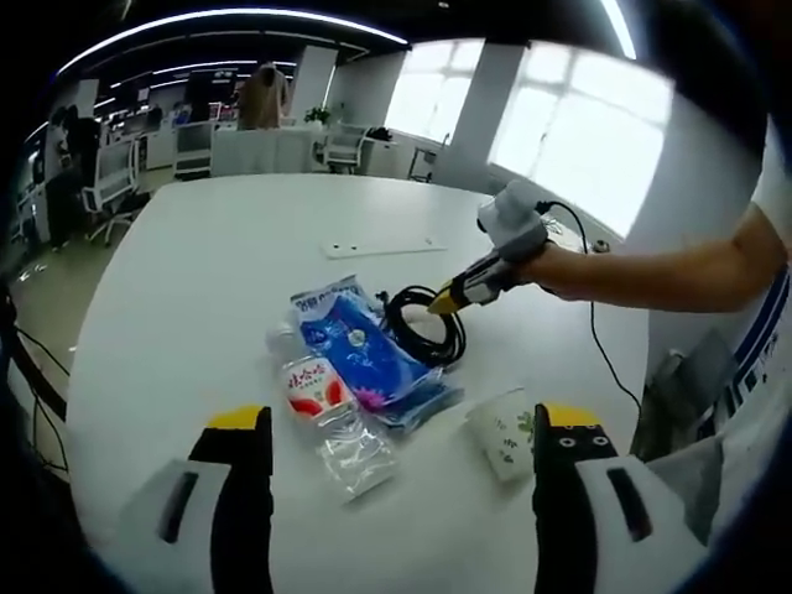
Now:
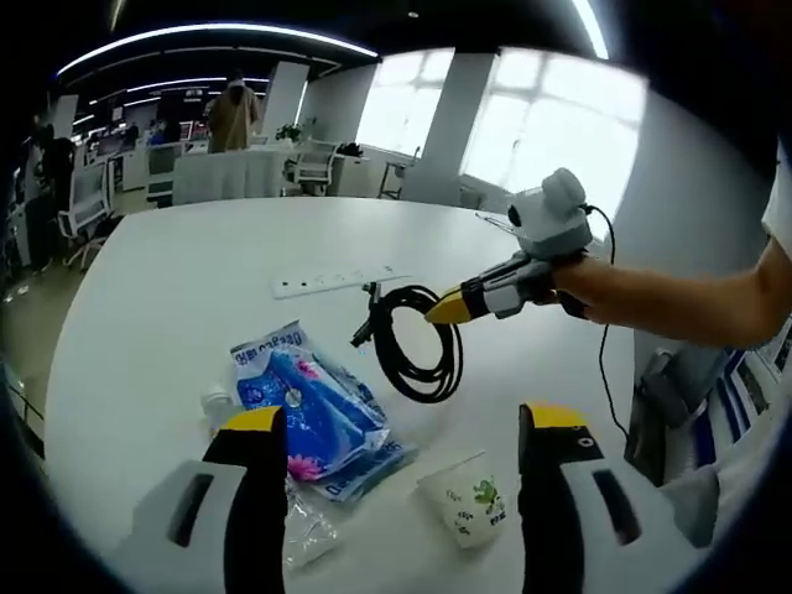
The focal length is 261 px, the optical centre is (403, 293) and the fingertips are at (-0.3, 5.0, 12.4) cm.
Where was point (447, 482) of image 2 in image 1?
[493, 413]
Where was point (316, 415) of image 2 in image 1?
[378, 353]
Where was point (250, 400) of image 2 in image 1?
[313, 340]
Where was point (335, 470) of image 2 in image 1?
[397, 400]
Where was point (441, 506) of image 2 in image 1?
[484, 440]
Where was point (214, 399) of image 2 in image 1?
[282, 334]
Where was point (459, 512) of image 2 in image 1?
[505, 440]
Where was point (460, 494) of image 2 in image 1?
[506, 423]
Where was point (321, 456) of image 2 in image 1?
[384, 387]
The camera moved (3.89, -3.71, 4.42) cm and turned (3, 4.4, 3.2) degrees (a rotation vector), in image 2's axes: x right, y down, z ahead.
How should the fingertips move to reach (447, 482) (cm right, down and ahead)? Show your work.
Match in image 1: (493, 413)
Lens distortion: too large to triangulate
Depth ~ 16.7 cm
Right of the camera ~ 3.5 cm
Down from the camera ~ 15.1 cm
Offset = (right, down, depth) - fingertips = (3.5, 15.1, 16.7) - (-0.3, 5.0, 12.4) = (3.8, 10.1, 4.3) cm
Would the fingertips close on that exact spot? no
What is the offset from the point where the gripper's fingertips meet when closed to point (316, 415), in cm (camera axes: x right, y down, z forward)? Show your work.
Match in image 1: (378, 353)
Lens distortion: too large to triangulate
Depth ~ 21.0 cm
Right of the camera ~ -7.9 cm
Down from the camera ~ 11.1 cm
Offset = (right, down, depth) - fingertips = (-7.9, 11.1, 21.0) - (-0.3, 5.0, 12.4) = (-7.6, 6.1, 8.6) cm
Would the fingertips close on that exact spot? no
